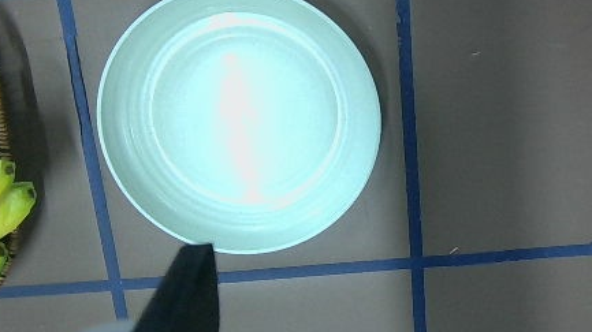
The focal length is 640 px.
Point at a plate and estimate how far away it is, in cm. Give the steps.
Location: (239, 119)
Endpoints: (102, 81), (375, 154)
Apparent size = √((375 − 102)² + (154 − 81)²) = 283 px
Physical size ≈ 19.6 cm
Distance from the camera = focal length × physical size / apparent size = 640 × 19.6 / 283 = 44.3 cm
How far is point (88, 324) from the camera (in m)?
0.52
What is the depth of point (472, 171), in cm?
48.6
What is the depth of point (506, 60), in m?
0.46
